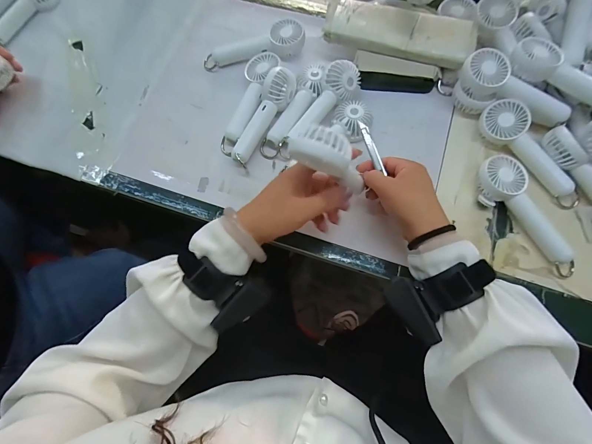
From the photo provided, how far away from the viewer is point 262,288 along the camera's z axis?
0.323 metres

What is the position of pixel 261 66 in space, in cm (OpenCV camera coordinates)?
(-5.2, -23.3, 44.6)

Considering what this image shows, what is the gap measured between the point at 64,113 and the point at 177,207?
9.99 inches

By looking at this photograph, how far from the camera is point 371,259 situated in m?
0.380

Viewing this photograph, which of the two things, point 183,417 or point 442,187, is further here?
point 442,187

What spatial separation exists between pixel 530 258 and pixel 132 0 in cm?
76.0

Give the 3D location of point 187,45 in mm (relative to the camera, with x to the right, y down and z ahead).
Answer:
(-185, -302, 509)

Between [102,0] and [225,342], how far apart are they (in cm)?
64.6

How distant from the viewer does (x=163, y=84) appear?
47.9cm

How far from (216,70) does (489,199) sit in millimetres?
448

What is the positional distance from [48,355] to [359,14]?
56.3 cm

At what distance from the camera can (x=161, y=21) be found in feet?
1.725

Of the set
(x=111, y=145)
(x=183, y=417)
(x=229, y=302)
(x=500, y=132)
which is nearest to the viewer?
(x=183, y=417)

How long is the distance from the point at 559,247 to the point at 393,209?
8.18 inches

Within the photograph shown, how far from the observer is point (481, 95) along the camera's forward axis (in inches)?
16.25

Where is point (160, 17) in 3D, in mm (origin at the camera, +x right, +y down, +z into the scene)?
(-240, -362, 528)

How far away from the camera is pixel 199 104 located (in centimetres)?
46.6

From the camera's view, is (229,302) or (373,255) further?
(373,255)

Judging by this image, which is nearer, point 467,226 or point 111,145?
point 467,226

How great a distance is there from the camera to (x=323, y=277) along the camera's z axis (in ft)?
3.651

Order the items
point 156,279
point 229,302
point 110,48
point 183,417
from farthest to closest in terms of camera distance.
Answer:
point 110,48 → point 229,302 → point 156,279 → point 183,417

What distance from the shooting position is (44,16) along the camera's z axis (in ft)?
1.752

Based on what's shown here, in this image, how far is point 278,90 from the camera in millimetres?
417
